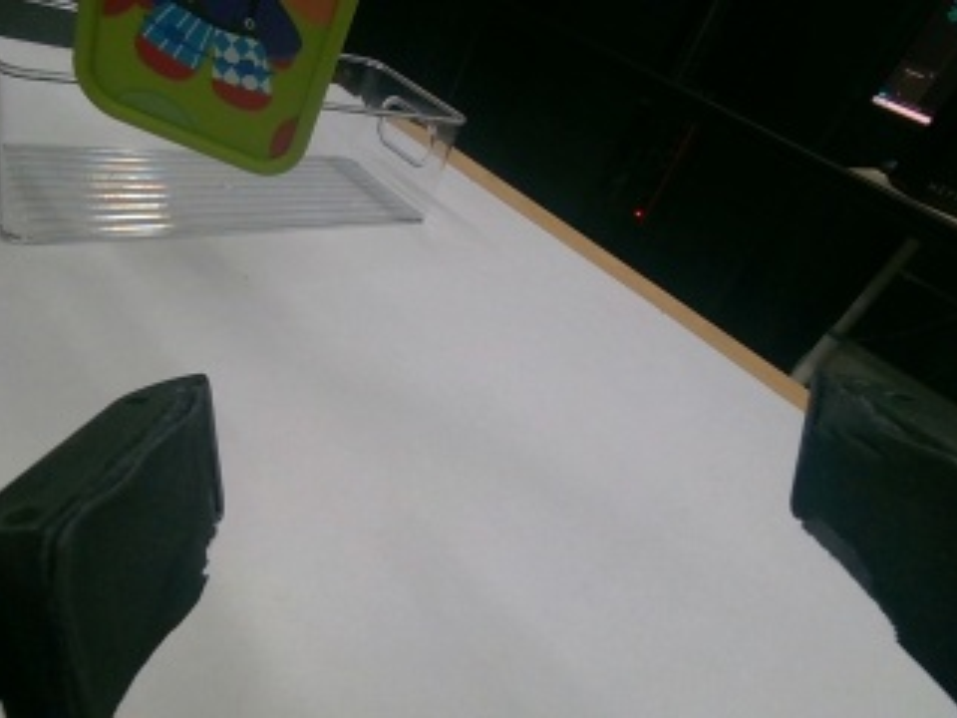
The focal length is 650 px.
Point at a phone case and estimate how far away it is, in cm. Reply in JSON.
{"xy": [207, 70], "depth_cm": 20.4}
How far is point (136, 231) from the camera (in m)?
0.307
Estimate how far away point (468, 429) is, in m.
0.280
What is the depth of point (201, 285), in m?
0.295
